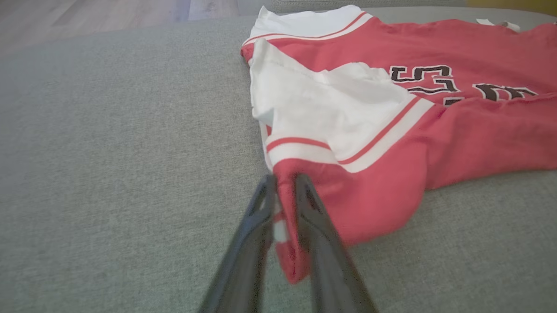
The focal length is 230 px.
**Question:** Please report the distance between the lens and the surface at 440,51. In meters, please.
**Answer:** Looks like 0.231 m.

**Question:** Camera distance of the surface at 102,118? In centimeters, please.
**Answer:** About 18.6 cm.

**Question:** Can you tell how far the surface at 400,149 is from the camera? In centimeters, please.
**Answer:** 14.9 cm, roughly.

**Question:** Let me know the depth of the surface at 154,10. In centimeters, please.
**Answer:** It's about 128.8 cm away.

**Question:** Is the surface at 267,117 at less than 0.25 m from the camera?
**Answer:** yep

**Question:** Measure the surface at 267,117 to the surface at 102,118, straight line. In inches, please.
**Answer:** ~5.5 in

